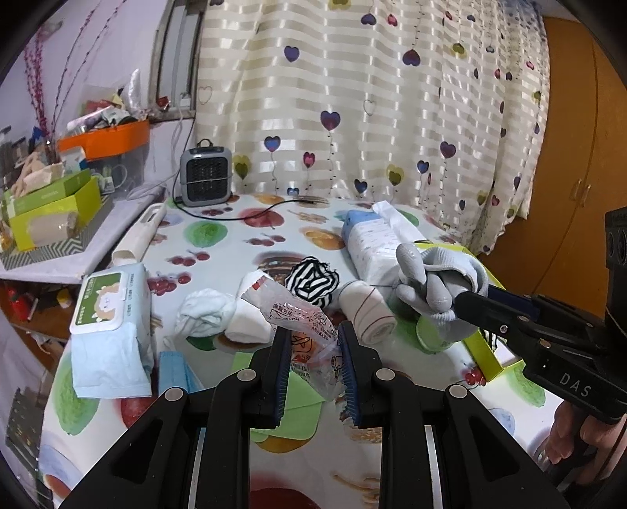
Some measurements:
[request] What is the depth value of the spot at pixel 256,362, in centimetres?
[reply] 8.9 centimetres.
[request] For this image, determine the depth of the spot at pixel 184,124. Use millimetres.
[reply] 550 millimetres.
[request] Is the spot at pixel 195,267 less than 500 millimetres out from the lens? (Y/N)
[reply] Y.
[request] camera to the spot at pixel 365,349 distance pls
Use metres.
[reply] 0.094 metres.
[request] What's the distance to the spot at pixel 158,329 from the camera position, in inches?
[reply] 9.1 inches.
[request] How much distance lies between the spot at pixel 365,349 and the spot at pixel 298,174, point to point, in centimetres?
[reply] 65.2 centimetres.
